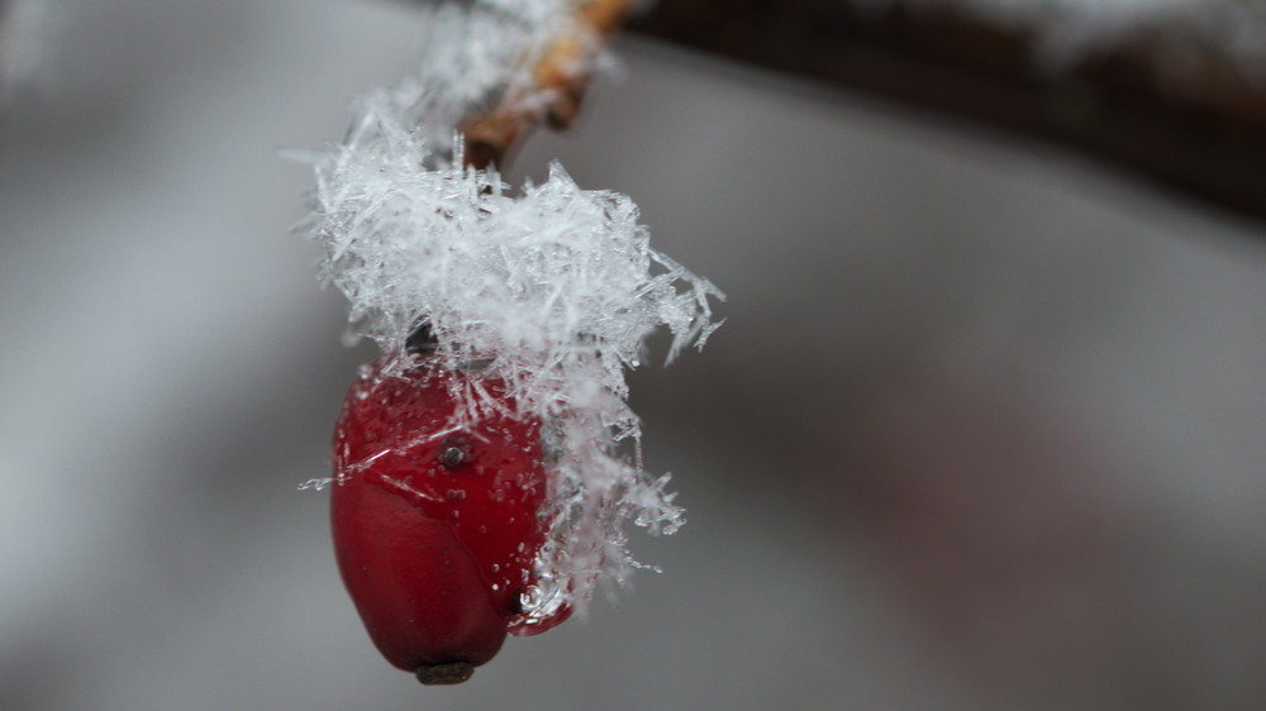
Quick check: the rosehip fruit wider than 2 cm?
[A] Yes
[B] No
[B]

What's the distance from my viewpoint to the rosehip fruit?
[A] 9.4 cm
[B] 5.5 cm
[B]

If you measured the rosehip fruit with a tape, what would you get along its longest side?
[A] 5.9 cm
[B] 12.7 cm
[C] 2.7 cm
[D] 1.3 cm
[D]

